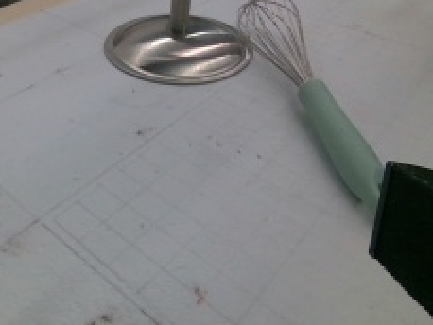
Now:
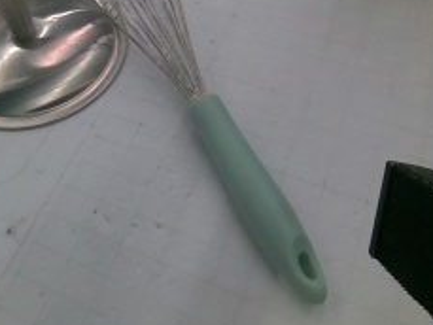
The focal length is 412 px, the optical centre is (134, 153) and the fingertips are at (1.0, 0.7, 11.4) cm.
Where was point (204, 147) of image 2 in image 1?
[305, 119]
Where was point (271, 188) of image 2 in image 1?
[361, 140]
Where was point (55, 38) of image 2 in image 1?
[199, 42]
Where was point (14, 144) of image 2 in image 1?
[153, 89]
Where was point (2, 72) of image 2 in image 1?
[154, 50]
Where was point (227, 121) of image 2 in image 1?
[330, 98]
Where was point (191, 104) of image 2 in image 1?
[301, 87]
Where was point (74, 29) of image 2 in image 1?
[214, 41]
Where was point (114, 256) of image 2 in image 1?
[219, 164]
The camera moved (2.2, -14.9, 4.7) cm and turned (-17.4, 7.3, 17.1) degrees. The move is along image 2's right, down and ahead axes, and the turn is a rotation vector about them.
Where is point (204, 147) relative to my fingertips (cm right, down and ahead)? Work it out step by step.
Match in image 1: (305, 119)
Lens distortion: small
With the camera's turn undone = (305, 119) rotated by (17.4, -7.3, -17.1) degrees = (222, -54)
Parallax in y = -54 - 147 = -201 px
Pixels from centre = -54 - 153 = -207 px
Depth = (focal length · move down - pixels from centre · move ahead) / parallax = (412 · (-14.9) - (-207) · 4.7) / (-201) = (-6138.8 - (-972.9)) / (-201) = -5165.9 / (-201) = 25.7 cm
Right of the camera = (x - centre x) · depth / focal length = (204 - 134) · 25.7 / 412 = 4.4 cm
Down from the camera = (y - centre y) · depth / focal length = (147 - 153) · 25.7 / 412 = -0.4 cm
Offset = (right, down, depth) - fingertips = (4.4, -0.4, 25.7) - (1.0, 0.7, 11.4) = (3.4, -1.1, 14.3) cm
Would the fingertips close on that exact spot? no
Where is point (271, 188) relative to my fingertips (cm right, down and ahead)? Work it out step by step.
Match in image 1: (361, 140)
Lens distortion: small
With the camera's turn undone = (361, 140) rotated by (17.4, -7.3, -17.1) degrees = (279, -46)
Parallax in y = -46 - 188 = -234 px
Pixels from centre = -46 - 153 = -199 px
Depth = (focal length · move down - pixels from centre · move ahead) / parallax = (412 · (-14.9) - (-199) · 4.7) / (-234) = (-6138.8 - (-935.3)) / (-234) = -5203.5 / (-234) = 22.2 cm
Right of the camera = (x - centre x) · depth / focal length = (271 - 134) · 22.2 / 412 = 7.4 cm
Down from the camera = (y - centre y) · depth / focal length = (188 - 153) · 22.2 / 412 = 1.9 cm
Offset = (right, down, depth) - fingertips = (7.4, 1.9, 22.2) - (1.0, 0.7, 11.4) = (6.4, 1.2, 10.8) cm
Would the fingertips close on that exact spot? no
